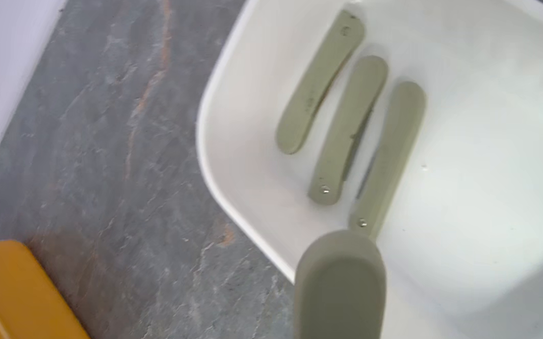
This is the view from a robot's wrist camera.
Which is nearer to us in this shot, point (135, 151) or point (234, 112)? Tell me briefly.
Point (234, 112) is closer to the camera.
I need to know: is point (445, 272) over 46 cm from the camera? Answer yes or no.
no
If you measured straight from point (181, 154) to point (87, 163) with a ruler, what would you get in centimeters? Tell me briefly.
Approximately 13.1 cm.
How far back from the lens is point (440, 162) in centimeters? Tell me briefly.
The camera is 19.5 cm from point (440, 162).
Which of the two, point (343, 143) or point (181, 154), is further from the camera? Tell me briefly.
My answer is point (181, 154).
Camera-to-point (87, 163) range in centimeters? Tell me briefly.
Its depth is about 39.0 cm.
